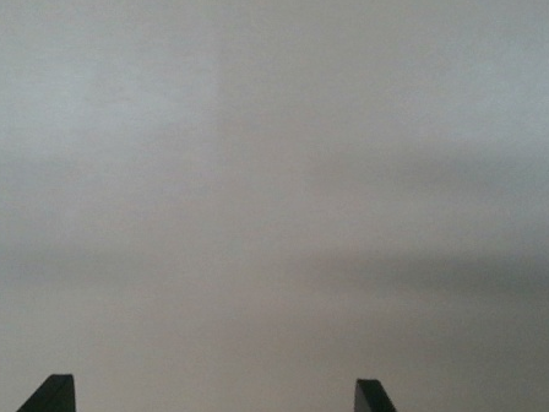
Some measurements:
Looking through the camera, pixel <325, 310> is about 0.432m away.
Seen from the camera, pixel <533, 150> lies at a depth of 0.406m.
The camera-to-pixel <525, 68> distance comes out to 0.396m.
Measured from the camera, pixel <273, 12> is 0.394m away.
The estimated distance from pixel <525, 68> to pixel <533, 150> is 0.067m.
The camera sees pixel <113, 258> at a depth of 0.429m.
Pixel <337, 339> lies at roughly 0.436m from the camera.
